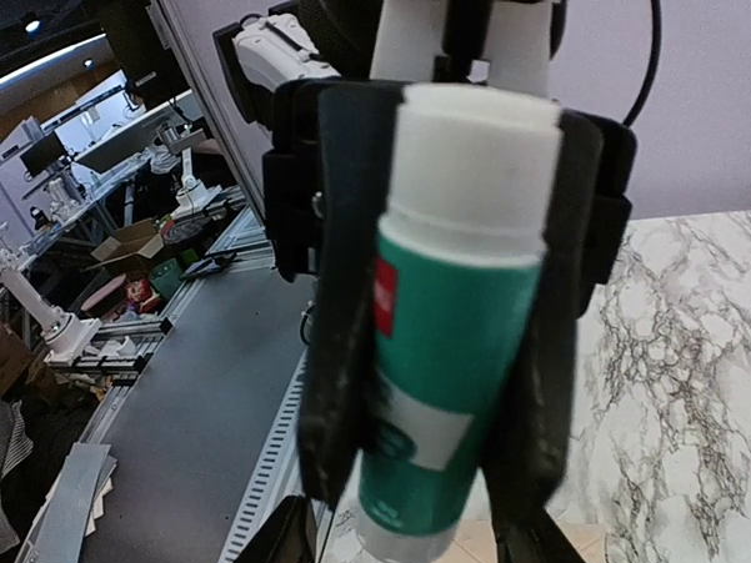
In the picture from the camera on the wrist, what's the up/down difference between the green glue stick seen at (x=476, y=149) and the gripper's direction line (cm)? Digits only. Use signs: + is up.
8.3
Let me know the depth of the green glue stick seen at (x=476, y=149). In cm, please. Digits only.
3.9
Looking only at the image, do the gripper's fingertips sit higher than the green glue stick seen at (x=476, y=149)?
no
